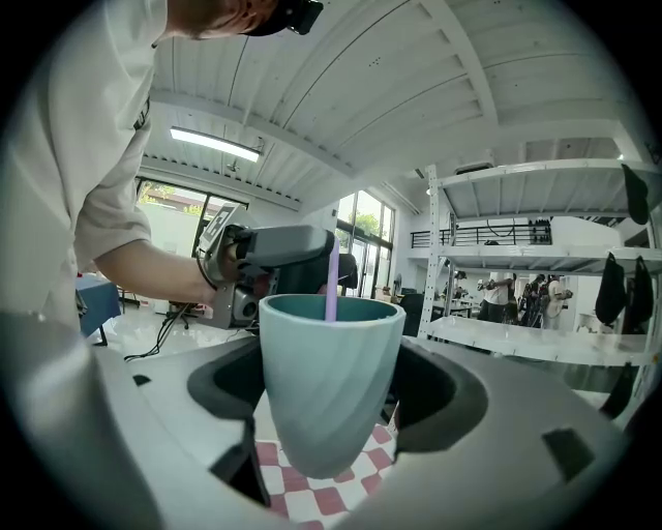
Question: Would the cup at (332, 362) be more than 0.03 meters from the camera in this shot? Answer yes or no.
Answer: Yes.

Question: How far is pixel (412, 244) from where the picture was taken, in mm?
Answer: 6284 millimeters.

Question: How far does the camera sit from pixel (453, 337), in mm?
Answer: 583 millimeters.

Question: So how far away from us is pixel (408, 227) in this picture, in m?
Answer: 5.997 meters.

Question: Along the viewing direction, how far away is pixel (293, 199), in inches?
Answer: 138.1 inches.

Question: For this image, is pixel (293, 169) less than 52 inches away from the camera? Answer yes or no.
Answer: No.

